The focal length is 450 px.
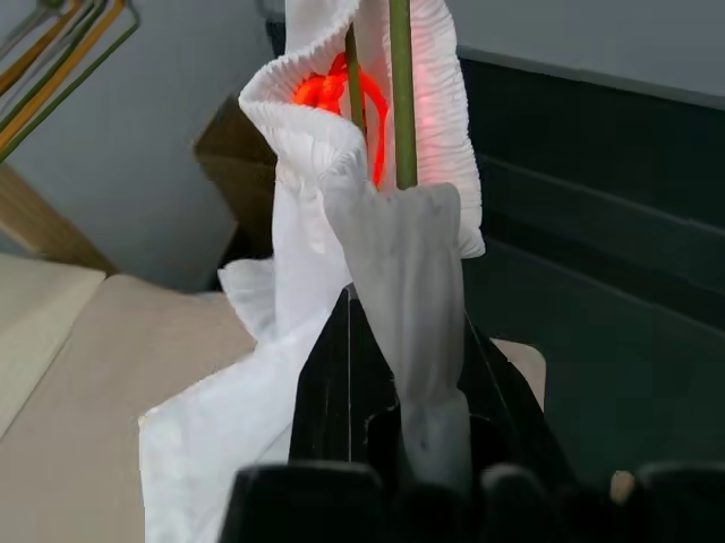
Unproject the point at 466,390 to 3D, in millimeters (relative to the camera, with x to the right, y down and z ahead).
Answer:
(16, 18, 65)

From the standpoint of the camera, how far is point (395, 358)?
6.6 cm

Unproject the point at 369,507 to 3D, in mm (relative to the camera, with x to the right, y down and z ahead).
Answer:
(1, 25, 46)

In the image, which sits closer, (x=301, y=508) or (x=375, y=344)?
(x=301, y=508)

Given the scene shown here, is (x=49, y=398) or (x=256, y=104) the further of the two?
(x=49, y=398)

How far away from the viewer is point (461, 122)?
0.400ft

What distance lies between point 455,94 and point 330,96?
0.035 metres

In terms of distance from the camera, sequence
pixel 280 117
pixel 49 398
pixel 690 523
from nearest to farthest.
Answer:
pixel 690 523 < pixel 280 117 < pixel 49 398

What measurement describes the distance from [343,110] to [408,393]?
90mm

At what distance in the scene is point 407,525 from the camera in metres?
0.051

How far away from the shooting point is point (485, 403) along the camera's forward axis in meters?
0.064

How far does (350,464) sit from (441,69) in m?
0.104

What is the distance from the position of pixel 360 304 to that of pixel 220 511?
0.424 ft

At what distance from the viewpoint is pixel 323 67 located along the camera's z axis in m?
0.126

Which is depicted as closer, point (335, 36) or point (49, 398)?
point (335, 36)

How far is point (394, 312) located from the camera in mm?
66

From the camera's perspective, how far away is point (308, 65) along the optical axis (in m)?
0.126

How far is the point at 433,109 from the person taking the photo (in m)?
0.120

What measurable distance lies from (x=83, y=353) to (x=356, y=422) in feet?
1.510

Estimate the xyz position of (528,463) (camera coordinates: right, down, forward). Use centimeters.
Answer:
(2.3, 2.6, 5.9)

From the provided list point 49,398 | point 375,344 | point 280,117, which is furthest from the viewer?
point 49,398

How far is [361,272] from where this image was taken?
0.224ft
